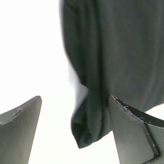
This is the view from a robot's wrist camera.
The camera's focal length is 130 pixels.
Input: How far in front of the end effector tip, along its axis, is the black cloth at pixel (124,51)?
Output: 6.0 cm.
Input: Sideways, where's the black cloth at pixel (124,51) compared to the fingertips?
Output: Right 6.7 cm.
